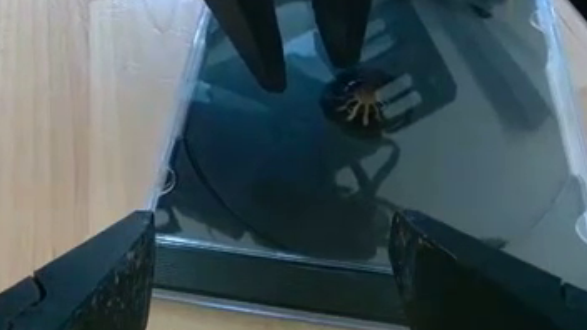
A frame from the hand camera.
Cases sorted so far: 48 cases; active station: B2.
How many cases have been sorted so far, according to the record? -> According to the record, 48 cases have been sorted so far.
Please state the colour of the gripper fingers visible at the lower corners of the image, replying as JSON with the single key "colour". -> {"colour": "black"}
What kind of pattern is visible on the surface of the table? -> A wood-grain pattern.
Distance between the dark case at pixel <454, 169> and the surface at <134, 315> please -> 0.120 metres
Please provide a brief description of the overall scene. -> A flat, square plastic case with a transparent cover lies on a table, and a round hub with radiating prongs is visible inside it. Parts of a gripper extend into the view from the edges, and reflections appear on the shiny cover.
